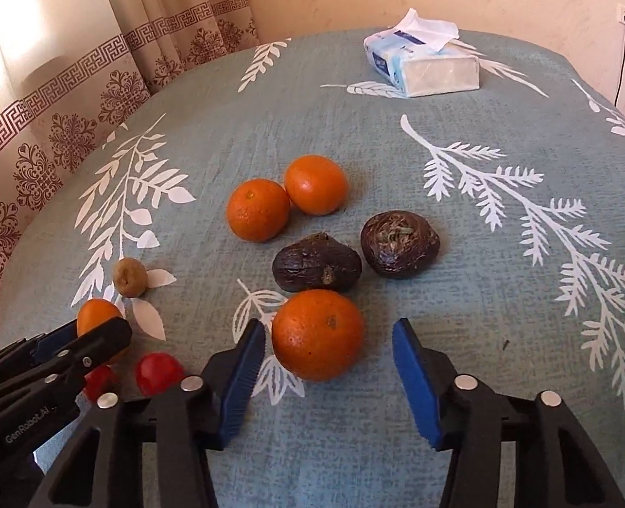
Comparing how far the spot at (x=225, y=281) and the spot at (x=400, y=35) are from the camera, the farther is the spot at (x=400, y=35).
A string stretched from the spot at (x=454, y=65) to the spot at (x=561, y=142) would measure 12.9 cm.
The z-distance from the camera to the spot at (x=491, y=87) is 24.9 cm.
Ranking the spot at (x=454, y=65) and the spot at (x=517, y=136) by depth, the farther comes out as the spot at (x=454, y=65).
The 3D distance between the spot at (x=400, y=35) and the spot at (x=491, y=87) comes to 12.0 cm.
